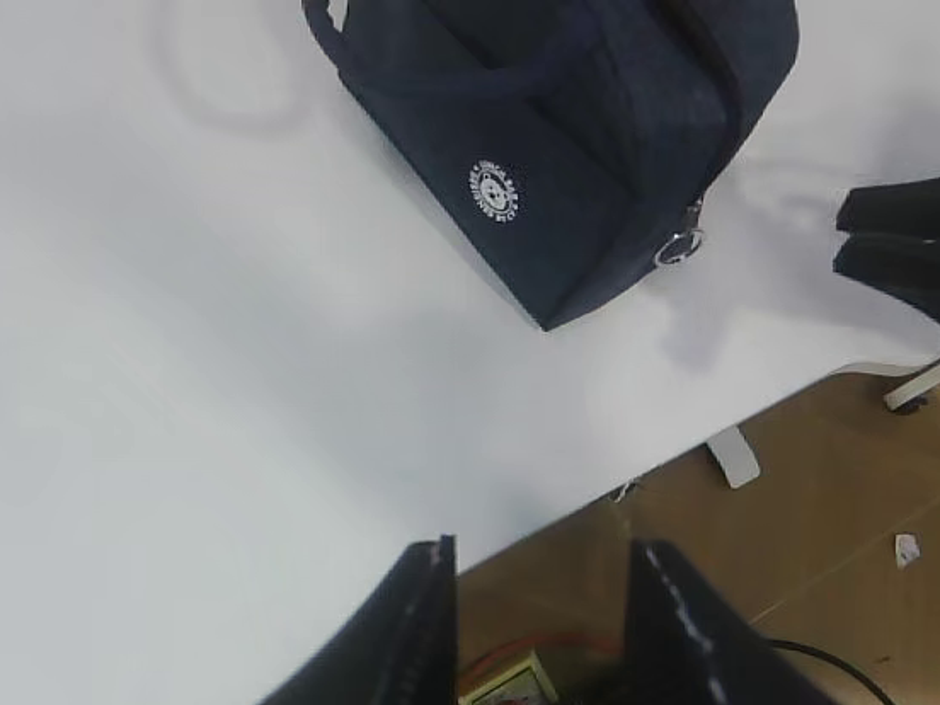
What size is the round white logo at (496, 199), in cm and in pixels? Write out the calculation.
Actual size ~ 3.4 cm
Endpoints: (483, 161), (504, 222)
Apparent size = sqrt((504 - 483)**2 + (222 - 161)**2) = 65 px
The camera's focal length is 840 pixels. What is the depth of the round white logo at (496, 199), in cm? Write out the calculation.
Depth = focal length * actual size / apparent size = 840 * 3.4 / 65 = 43.9 cm
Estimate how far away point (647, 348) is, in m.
0.508
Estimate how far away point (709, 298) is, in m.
0.530
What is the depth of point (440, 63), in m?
0.415
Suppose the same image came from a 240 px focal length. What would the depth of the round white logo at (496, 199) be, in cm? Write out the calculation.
Depth = focal length * actual size / apparent size = 240 * 3.4 / 65 = 12.6 cm
